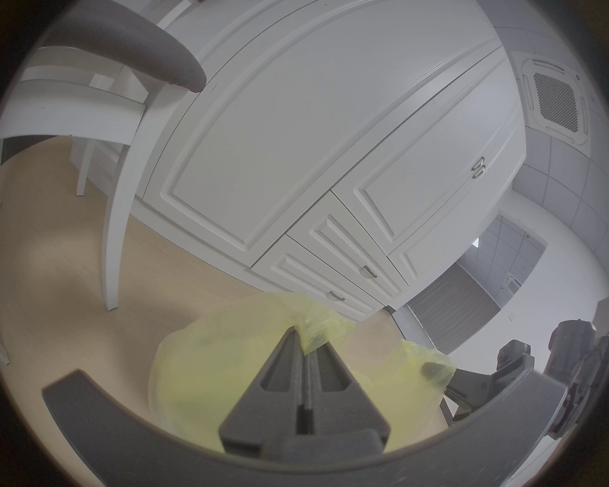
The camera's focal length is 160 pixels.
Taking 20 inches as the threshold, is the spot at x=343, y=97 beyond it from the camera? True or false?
false
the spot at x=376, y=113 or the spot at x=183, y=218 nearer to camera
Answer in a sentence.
The spot at x=376, y=113 is nearer.
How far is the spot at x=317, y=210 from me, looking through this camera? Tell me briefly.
Roughly 18.3 inches from the viewpoint.
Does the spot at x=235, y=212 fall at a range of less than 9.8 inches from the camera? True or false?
false
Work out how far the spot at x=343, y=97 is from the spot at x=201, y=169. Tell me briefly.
Somewhere around 15.2 inches.
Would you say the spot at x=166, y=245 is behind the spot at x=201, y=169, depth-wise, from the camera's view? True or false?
true
